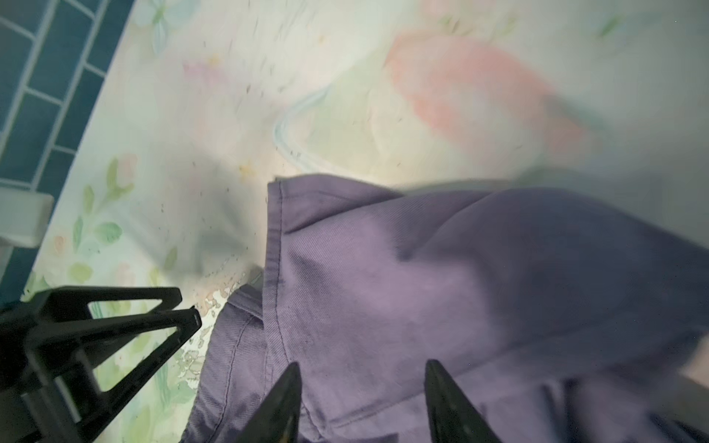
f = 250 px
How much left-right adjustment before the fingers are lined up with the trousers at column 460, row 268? 6.9 cm to the right
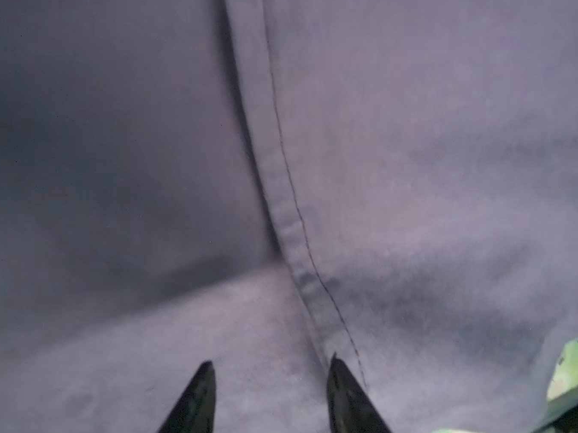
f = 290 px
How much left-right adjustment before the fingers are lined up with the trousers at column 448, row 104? 7.4 cm to the right
